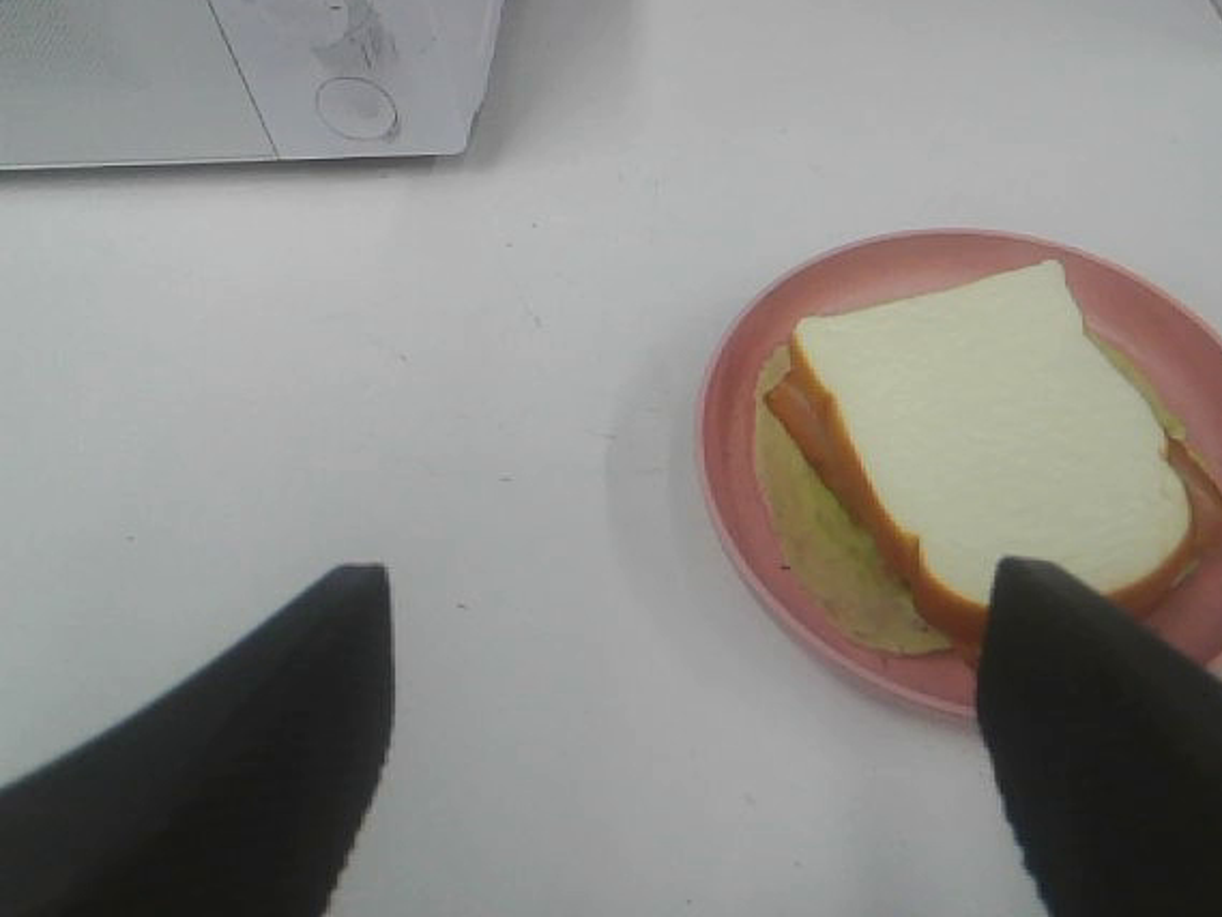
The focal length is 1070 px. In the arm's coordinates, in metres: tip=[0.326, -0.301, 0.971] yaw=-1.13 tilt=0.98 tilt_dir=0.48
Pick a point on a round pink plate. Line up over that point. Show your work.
Round pink plate: at (742, 379)
Where the gripper would land: below the picture
Gap right in the picture ≈ 0.015 m
Gap up in the picture ≈ 0.192 m
Picture right, in the arm's axes = (cos(yaw), sin(yaw)) = (cos(-1.13), sin(-1.13)) = (0.427, -0.904)
Picture up, in the arm's axes = (-sin(yaw), cos(yaw)) = (0.904, 0.427)
Move = gap right · picture right + gap up · picture up = 0.015 · (0.427, -0.904) + 0.192 · (0.904, 0.427) = (0.180, 0.068) m
New position = tip + move = (0.326, -0.301) + (0.180, 0.068) = (0.506, -0.233) m
Length of the move = √(0.180² + 0.068²) = 0.192 m
Lined up to begin with (within 0.02 m)? 0.192 ≥ 0.02, so no
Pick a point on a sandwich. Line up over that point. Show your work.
Sandwich: at (988, 441)
Where the gripper would land: below the picture
Gap right in the picture ≈ 0.095 m
Gap up in the picture ≈ 0.141 m
Picture right, in the arm's axes = (cos(yaw), sin(yaw)) = (cos(-1.13), sin(-1.13)) = (0.427, -0.904)
Picture up, in the arm's axes = (-sin(yaw), cos(yaw)) = (0.904, 0.427)
Move = gap right · picture right + gap up · picture up = 0.095 · (0.427, -0.904) + 0.141 · (0.904, 0.427) = (0.168, -0.026) m
New position = tip + move = (0.326, -0.301) + (0.168, -0.026) = (0.494, -0.327) m
Length of the move = √(0.168² + (-0.026)²) = 0.170 m
Lined up to begin with (within 0.02 m)? 0.170 ≥ 0.02, so no
